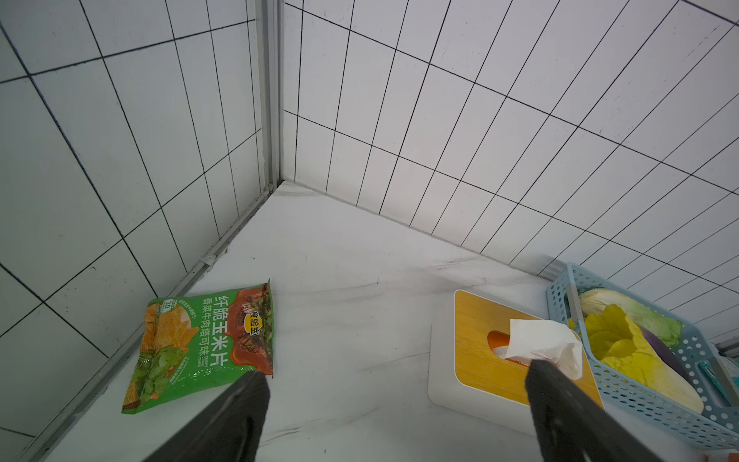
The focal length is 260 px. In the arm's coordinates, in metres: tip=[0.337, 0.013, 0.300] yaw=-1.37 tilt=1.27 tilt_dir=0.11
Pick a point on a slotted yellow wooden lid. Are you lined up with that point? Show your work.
Slotted yellow wooden lid: at (496, 376)
Spot straight below the gripper: below the image
Gap right in the image ≈ 0.207 m
Gap up in the image ≈ 0.079 m
Image right, in the arm's axes = (cos(yaw), sin(yaw)) = (cos(-1.37), sin(-1.37)) = (0.199, -0.980)
Image up, in the arm's axes = (-sin(yaw), cos(yaw)) = (0.980, 0.199)
Move = gap right · image right + gap up · image up = 0.207 · (0.199, -0.980) + 0.079 · (0.980, 0.199) = (0.119, -0.187) m
Goal = tip + move = (0.337, 0.013) + (0.119, -0.187) = (0.456, -0.174) m
Length of the move = √(0.119² + (-0.187)²) = 0.222 m
Lined up (within 0.02 m)? 0.222 ≥ 0.02, so no
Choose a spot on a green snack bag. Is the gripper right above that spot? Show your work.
Green snack bag: at (206, 340)
Spot straight below the gripper: below the image
Gap right in the image ≈ -0.139 m
Gap up in the image ≈ 0.102 m
Image right, in the arm's axes = (cos(yaw), sin(yaw)) = (cos(-1.37), sin(-1.37)) = (0.199, -0.980)
Image up, in the arm's axes = (-sin(yaw), cos(yaw)) = (0.980, 0.199)
Move = gap right · image right + gap up · image up = -0.139 · (0.199, -0.980) + 0.102 · (0.980, 0.199) = (0.072, 0.157) m
Goal = tip + move = (0.337, 0.013) + (0.072, 0.157) = (0.409, 0.170) m
Length of the move = √(0.072² + 0.157²) = 0.173 m
Lined up (within 0.02 m)? 0.173 ≥ 0.02, so no
